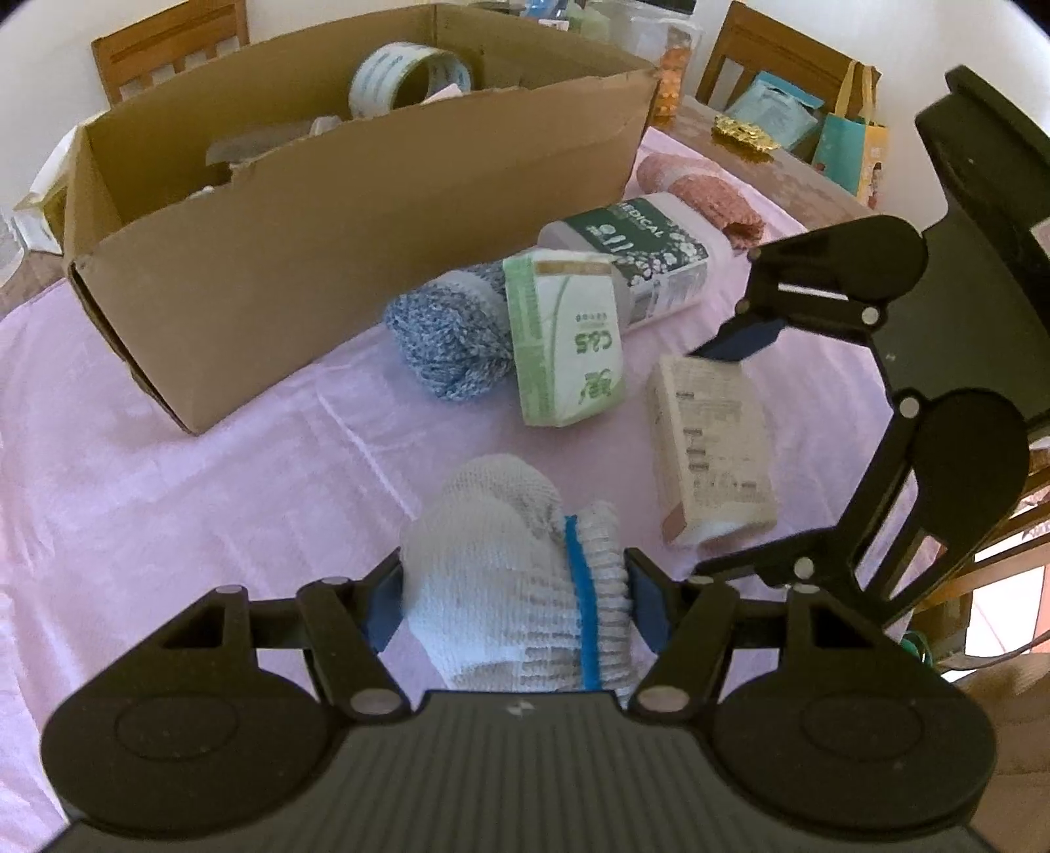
- Which sits further from the lens, the cardboard box @ (220, 291) or the tape roll @ (377, 84)?
- The tape roll
- Give me the range from the camera to the green-and-white tissue pack @ (559, 294).
- 6.7 inches
- Give me the longest visible dimension of the green-and-white tissue pack @ (559, 294).
- 2.6 inches
- How far apart, point to point, are the green-and-white tissue pack @ (559, 294) and the cardboard box @ (220, 291)?
- 4.8 inches
